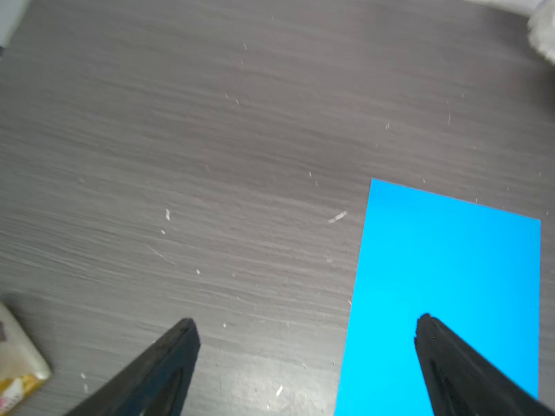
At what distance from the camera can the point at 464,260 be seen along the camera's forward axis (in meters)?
0.241

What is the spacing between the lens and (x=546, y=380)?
8.63 inches

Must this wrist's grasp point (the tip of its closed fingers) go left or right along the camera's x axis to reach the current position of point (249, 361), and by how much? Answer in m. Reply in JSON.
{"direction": "left", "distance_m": 0.037}

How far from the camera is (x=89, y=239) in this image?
0.888 ft

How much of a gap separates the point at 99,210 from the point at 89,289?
0.076 m

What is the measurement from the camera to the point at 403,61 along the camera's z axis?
28.1cm

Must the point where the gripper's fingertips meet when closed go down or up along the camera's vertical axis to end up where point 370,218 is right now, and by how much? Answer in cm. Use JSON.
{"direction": "up", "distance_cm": 3.6}

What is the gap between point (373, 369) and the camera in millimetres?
233

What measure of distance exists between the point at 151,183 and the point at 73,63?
17.5 cm

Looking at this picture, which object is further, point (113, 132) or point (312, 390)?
point (113, 132)

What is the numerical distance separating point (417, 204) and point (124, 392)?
28.0 centimetres

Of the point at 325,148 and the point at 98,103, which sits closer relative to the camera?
the point at 325,148

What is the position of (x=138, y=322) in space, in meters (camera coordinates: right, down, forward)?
(-0.137, 0.108, 0.256)

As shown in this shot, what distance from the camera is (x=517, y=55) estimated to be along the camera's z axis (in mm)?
273

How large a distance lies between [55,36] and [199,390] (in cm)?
41.9

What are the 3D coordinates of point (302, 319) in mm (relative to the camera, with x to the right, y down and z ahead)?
(28, 109, 245)

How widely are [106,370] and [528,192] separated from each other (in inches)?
19.53

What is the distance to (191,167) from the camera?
0.276 metres

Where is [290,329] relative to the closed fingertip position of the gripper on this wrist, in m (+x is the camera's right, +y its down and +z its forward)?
(0.004, 0.070, 0.148)

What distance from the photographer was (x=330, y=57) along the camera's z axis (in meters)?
0.288

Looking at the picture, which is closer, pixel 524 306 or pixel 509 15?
pixel 524 306

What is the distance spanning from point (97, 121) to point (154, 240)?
0.489 ft

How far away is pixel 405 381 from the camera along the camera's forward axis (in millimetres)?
229

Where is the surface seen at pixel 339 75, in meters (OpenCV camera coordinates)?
(0.080, -0.158, 0.283)

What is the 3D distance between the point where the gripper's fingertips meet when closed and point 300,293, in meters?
0.158
